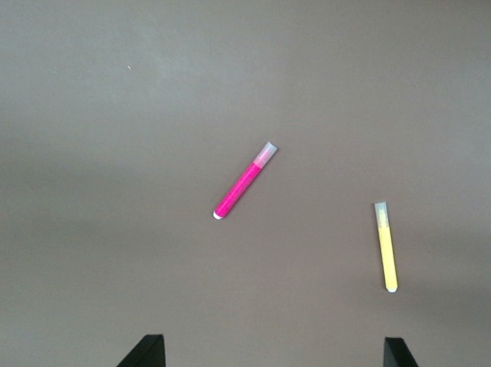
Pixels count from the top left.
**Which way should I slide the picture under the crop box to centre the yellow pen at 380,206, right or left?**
left

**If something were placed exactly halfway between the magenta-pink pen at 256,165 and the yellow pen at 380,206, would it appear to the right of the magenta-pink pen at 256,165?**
yes

